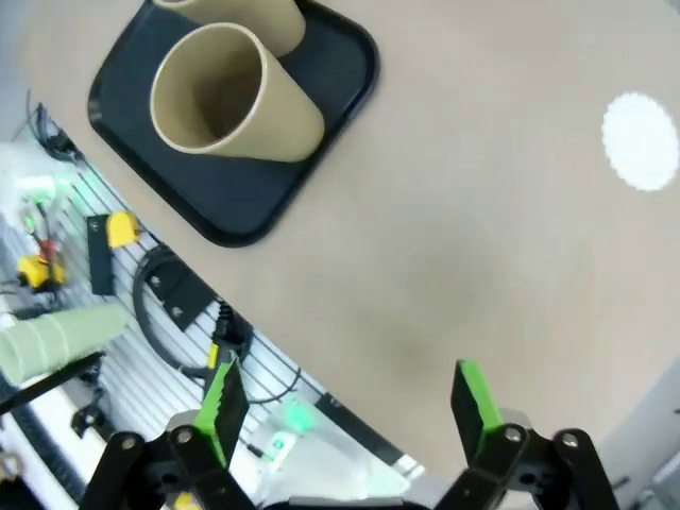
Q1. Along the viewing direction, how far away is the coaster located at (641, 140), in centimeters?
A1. 27.5 centimeters.

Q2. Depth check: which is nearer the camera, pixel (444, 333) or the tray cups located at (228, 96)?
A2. The tray cups located at (228, 96).

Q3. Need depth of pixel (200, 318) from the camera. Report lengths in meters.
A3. 0.576 meters.

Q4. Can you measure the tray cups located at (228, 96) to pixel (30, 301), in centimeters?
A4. 74.9 centimeters.

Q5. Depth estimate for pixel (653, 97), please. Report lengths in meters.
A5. 0.263 meters.

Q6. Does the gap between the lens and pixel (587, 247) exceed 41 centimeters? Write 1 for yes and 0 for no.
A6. 0

